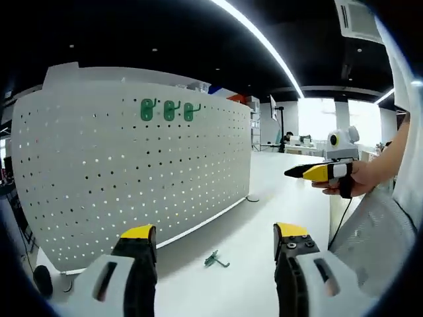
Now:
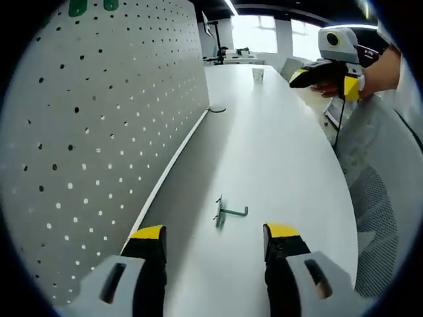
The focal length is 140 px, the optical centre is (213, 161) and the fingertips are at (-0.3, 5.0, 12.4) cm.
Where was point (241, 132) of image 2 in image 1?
[258, 221]
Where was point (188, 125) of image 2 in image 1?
[222, 206]
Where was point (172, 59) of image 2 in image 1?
[222, 149]
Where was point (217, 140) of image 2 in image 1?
[238, 222]
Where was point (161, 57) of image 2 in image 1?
[213, 147]
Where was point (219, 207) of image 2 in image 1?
[213, 255]
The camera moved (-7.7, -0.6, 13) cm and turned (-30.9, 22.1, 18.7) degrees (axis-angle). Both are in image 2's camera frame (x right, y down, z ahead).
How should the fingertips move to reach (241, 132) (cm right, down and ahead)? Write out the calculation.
Same point in image 1: (258, 221)
Lens distortion: too large to triangulate
Depth ≈ 32.0 cm
Right of the camera ≈ 6.6 cm
Down from the camera ≈ -6.8 cm
From the fingertips = (right, down, depth) - fingertips = (6.6, -6.8, 32.0) - (-0.3, 5.0, 12.4) = (6.9, -11.8, 19.6) cm
Between the fingers? no
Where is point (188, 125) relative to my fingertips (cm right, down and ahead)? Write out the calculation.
Same point in image 1: (222, 206)
Lens distortion: too large to triangulate
Depth ≈ 32.0 cm
Right of the camera ≈ -5.8 cm
Down from the camera ≈ -8.5 cm
From the fingertips = (right, down, depth) - fingertips = (-5.8, -8.5, 32.0) - (-0.3, 5.0, 12.4) = (-5.5, -13.5, 19.6) cm
Between the fingers? no
